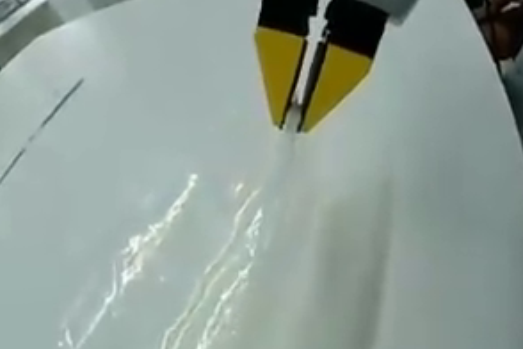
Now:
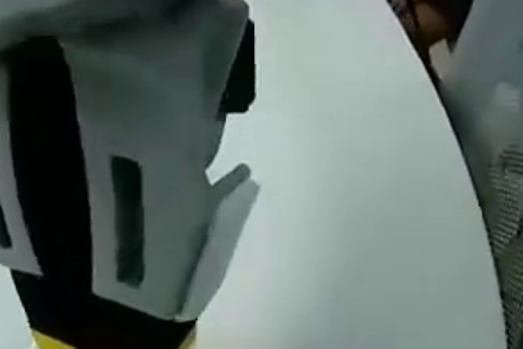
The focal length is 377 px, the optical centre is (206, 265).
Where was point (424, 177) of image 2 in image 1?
[486, 137]
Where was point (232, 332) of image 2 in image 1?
[327, 216]
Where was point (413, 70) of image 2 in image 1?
[485, 63]
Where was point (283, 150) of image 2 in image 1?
[376, 97]
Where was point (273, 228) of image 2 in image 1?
[365, 149]
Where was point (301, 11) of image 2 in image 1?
hidden
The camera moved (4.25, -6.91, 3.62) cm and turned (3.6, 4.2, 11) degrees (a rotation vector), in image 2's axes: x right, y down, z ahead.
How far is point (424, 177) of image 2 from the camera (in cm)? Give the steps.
Same point in image 1: (486, 137)
Lens distortion: too large to triangulate
Estimated depth ≈ 21.0 cm
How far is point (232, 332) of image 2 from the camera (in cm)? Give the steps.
Same point in image 1: (327, 216)
Lens distortion: too large to triangulate
Estimated depth ≈ 21.3 cm
